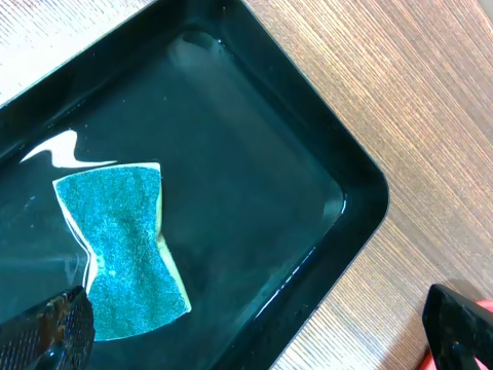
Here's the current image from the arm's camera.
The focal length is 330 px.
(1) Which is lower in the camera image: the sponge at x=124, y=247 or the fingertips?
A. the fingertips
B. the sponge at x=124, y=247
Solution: A
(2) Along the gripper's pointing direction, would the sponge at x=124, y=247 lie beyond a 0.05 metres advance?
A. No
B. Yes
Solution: B
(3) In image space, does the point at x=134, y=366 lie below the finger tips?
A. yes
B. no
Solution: A
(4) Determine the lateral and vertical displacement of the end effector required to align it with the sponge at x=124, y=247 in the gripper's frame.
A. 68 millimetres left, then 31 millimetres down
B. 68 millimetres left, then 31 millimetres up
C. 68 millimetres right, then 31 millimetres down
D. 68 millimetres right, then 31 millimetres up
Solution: A
